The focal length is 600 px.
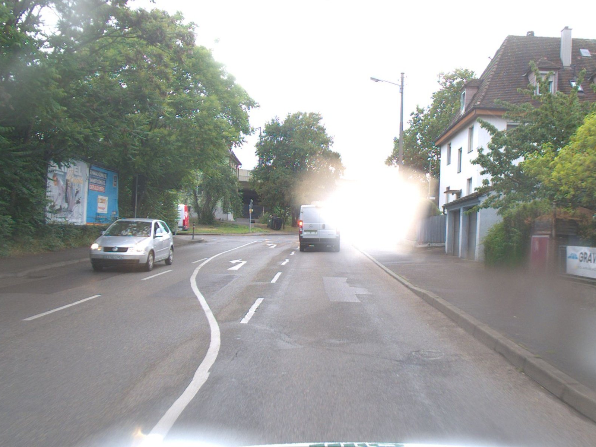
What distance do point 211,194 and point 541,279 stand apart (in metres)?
51.1

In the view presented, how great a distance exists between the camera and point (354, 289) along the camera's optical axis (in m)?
13.7

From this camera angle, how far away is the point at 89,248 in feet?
78.4

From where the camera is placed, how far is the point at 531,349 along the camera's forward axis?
6483 millimetres

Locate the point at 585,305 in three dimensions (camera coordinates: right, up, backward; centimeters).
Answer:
(501, -136, -1030)

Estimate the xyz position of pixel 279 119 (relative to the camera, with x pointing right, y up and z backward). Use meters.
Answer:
(-2.28, 12.65, -76.43)

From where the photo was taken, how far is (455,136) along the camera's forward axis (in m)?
38.8

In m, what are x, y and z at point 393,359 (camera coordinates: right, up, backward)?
(1.06, -1.45, -6.69)

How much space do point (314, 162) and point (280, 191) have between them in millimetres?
6528

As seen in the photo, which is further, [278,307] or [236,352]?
[278,307]

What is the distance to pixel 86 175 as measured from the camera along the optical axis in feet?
83.7

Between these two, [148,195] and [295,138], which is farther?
[295,138]

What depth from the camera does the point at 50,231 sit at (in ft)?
68.6

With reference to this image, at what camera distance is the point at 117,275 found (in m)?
17.2

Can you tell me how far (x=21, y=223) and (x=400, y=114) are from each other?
2331 centimetres

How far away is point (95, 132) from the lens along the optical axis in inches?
782

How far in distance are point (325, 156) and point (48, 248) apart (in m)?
56.8

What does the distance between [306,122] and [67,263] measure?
58.7 metres

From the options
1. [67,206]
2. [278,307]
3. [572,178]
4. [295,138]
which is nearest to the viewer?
[278,307]

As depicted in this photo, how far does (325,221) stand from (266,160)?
47.3 metres

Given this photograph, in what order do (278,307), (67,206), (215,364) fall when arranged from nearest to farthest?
(215,364), (278,307), (67,206)

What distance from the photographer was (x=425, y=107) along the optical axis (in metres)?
65.5

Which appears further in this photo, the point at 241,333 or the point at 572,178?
the point at 572,178
